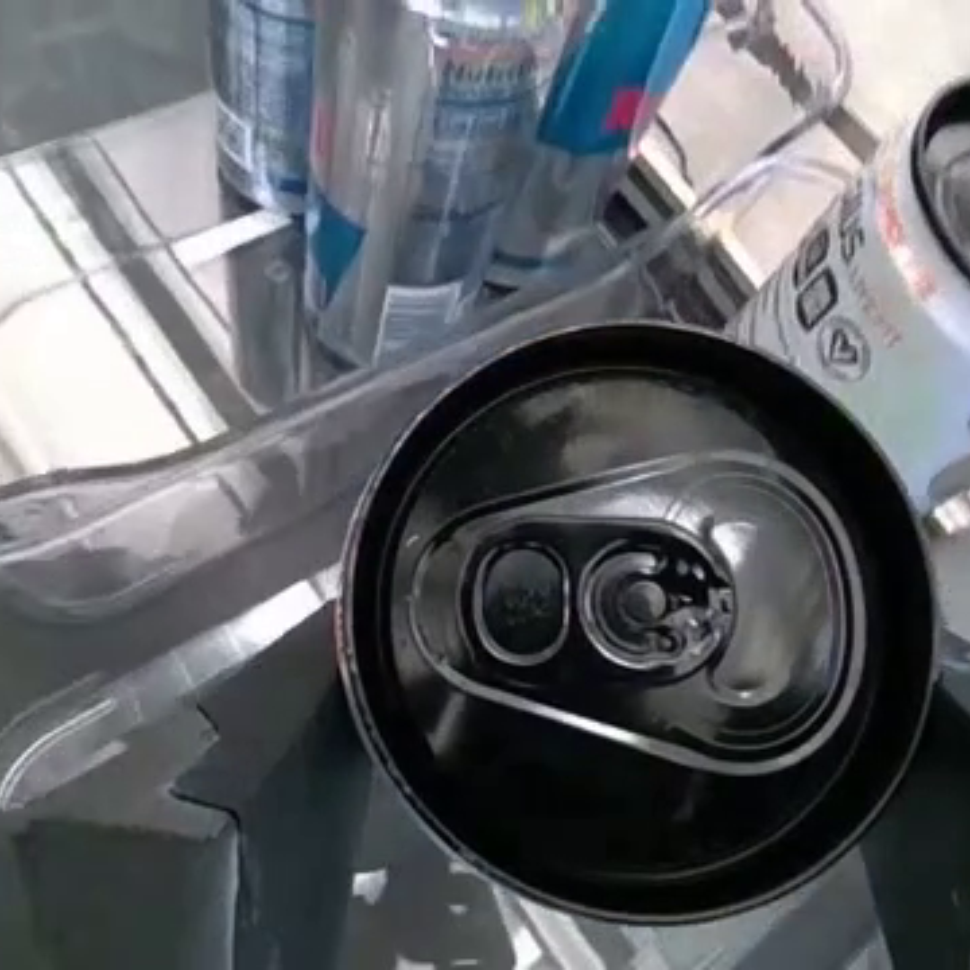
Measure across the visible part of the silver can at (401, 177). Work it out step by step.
Physical span ≈ 5.0 cm
Edge pixels: (312, 172), (519, 185)
Span in the image = √((519 − 312)² + (185 − 172)²) = 207 px
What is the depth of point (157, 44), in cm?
31.3
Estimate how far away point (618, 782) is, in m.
0.081
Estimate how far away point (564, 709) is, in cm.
8.2
